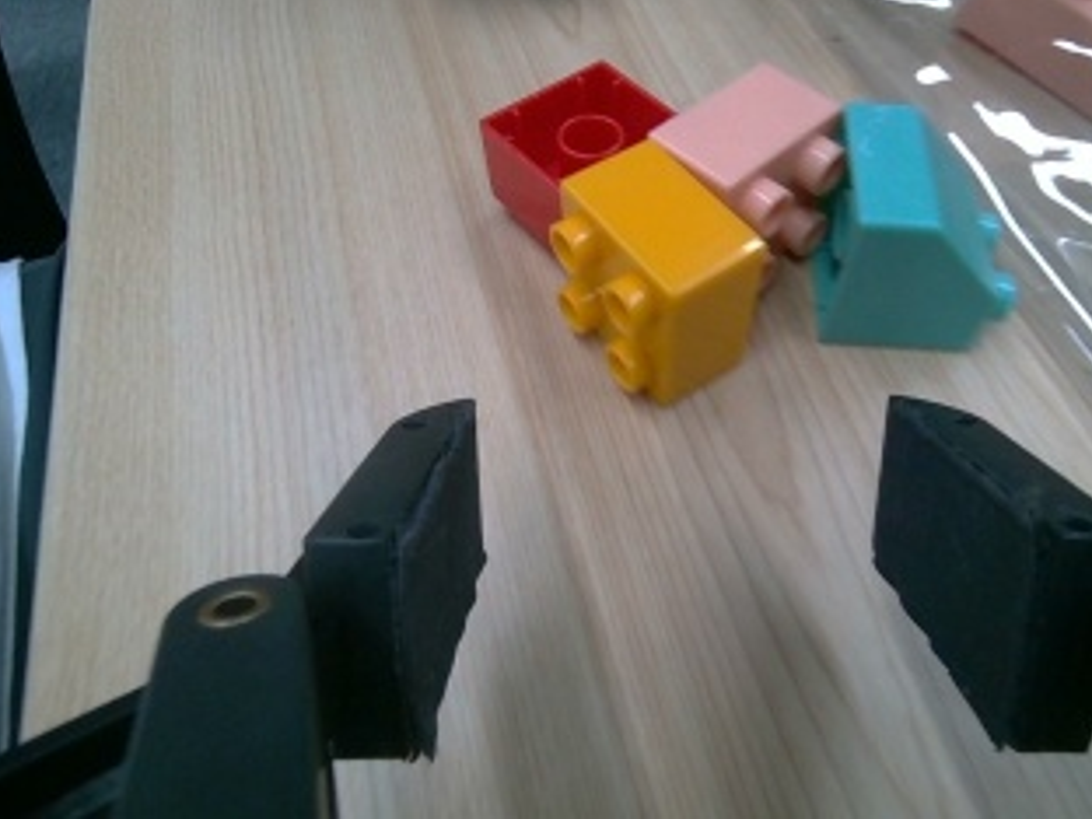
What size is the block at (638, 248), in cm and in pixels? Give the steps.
Physical size ≈ 4.3 cm
Edge pixels: (578, 176), (734, 365)
Size in the image = √((734 − 578)² + (365 − 176)²) = 245 px
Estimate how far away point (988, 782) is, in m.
0.11
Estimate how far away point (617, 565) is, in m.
0.12
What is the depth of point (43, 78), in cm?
97.0
